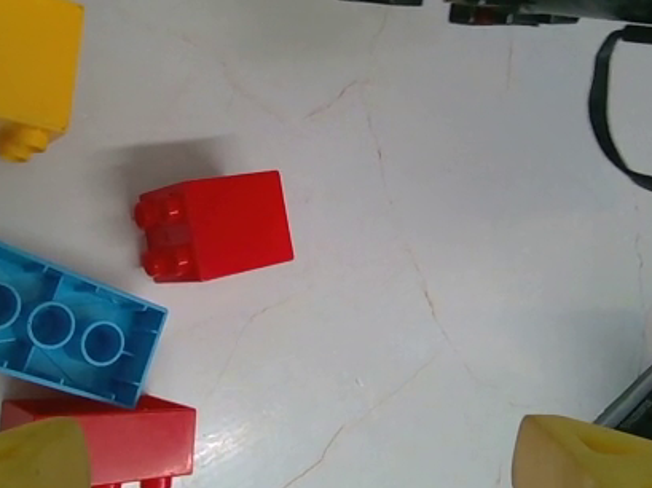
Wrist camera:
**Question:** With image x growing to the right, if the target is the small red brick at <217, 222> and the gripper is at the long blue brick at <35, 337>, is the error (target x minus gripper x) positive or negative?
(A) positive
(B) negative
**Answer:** (A)

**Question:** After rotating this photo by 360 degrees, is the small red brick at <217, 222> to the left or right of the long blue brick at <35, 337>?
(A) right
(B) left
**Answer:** (A)

